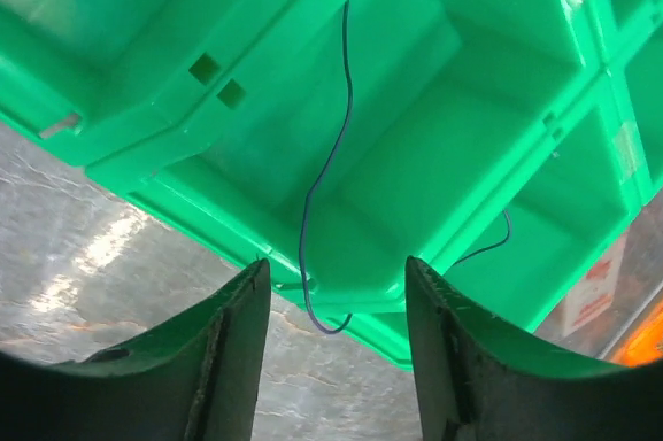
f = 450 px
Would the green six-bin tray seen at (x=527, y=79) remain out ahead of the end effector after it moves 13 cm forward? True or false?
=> false
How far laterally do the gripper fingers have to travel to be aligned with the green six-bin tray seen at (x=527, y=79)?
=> right: 3.5 in
